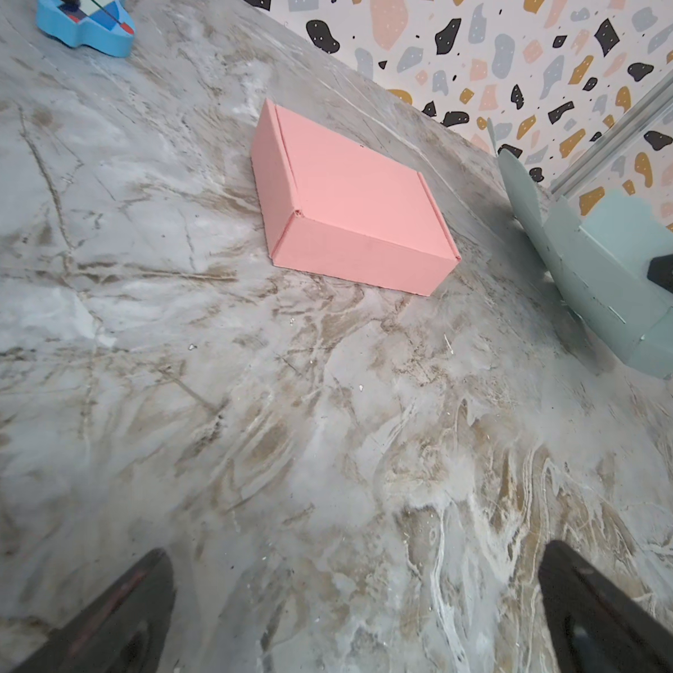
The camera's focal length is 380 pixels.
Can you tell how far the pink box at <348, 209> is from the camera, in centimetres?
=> Roughly 25.7 centimetres from the viewpoint.
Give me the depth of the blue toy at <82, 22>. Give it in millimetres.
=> It's 236 millimetres away.
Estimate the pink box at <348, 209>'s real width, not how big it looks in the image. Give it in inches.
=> Just about 6.5 inches.
